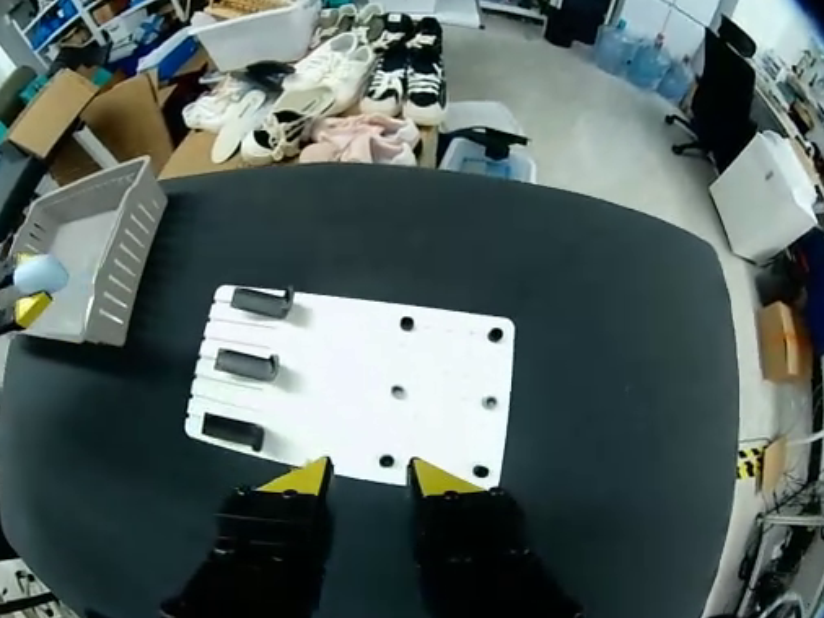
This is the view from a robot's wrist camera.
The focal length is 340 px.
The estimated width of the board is 6 inches.
